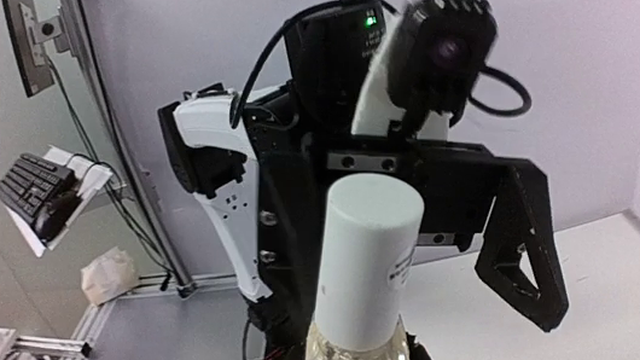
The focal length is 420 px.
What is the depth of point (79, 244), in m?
1.22
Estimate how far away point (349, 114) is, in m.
0.26
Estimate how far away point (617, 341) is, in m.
0.55
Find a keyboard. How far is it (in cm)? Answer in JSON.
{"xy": [34, 179], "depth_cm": 66.6}
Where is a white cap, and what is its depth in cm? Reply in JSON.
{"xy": [374, 212], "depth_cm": 6.9}
